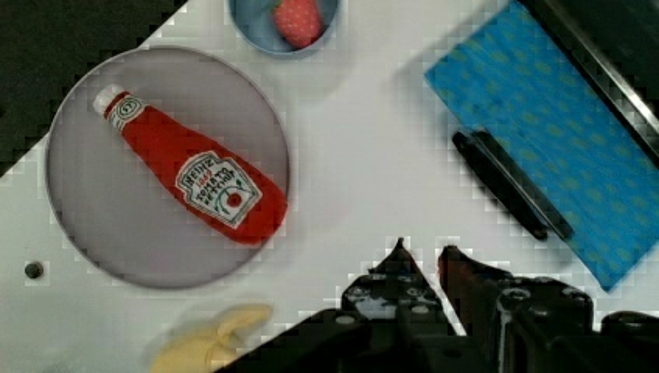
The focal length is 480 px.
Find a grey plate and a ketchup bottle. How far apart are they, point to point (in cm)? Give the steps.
Grey plate: at (159, 263), depth ≈ 51.2 cm
Ketchup bottle: at (223, 190), depth ≈ 46.5 cm
Offset in the image plane ≈ 11.0 cm
Depth offset = 51.2 - 46.5 = 4.7 cm
Distance = sqrt(offset in the image plane^2 + depth offset^2) = sqrt(11.0^2 + 4.7^2) = 12.0 cm
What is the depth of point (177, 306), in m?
0.514
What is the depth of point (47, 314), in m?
0.515
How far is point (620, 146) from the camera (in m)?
0.500
